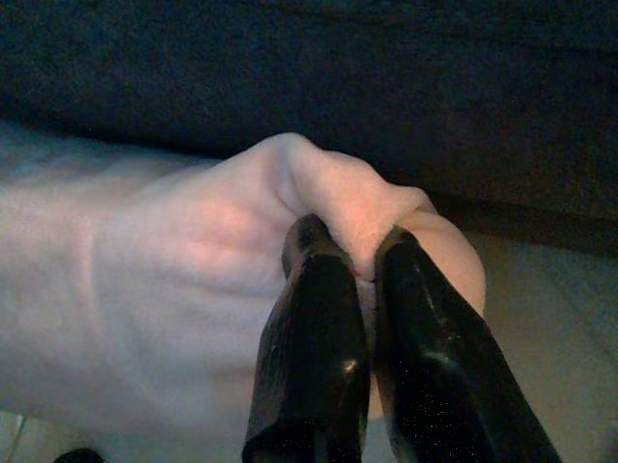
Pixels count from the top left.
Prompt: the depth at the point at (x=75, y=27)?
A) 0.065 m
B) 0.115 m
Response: B

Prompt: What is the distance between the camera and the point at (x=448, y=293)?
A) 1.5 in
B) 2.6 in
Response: B

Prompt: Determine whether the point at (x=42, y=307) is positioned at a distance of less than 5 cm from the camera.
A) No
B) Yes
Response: A

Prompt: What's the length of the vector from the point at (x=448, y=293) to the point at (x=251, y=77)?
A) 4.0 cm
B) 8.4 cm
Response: B

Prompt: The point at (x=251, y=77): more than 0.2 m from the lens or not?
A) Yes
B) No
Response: B

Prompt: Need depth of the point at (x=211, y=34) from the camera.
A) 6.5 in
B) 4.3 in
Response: B

